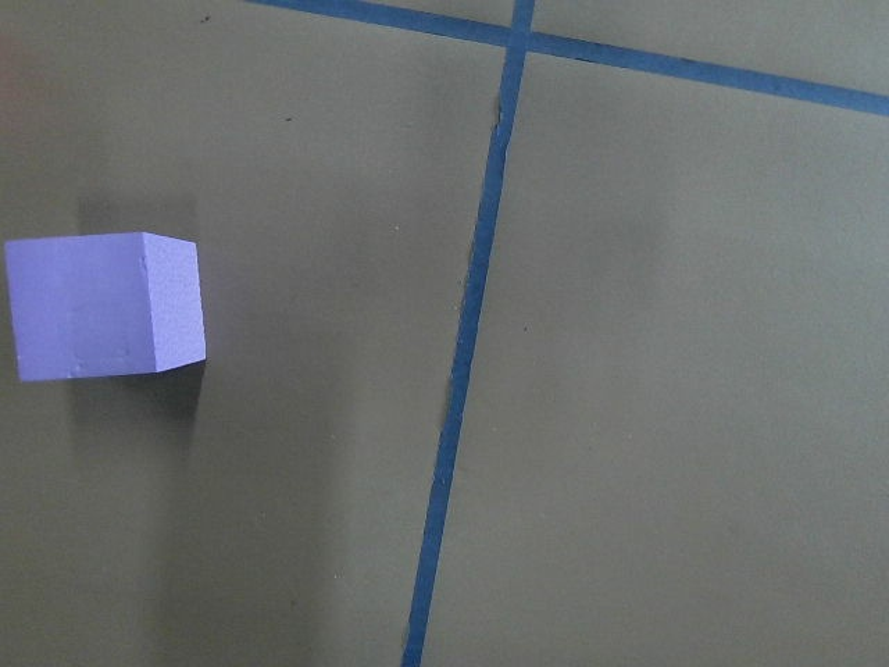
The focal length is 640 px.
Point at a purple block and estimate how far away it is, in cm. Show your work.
Location: (106, 305)
Endpoints: (100, 235), (110, 374)
Apparent span = sqrt((110 - 100)^2 + (374 - 235)^2) = 139 px
Actual span ≈ 5.9 cm
Distance = focal length * actual span / apparent span = 640 * 5.9 / 139 = 27.2 cm
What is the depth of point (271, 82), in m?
0.33
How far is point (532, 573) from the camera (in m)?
0.34
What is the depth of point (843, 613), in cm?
34.9
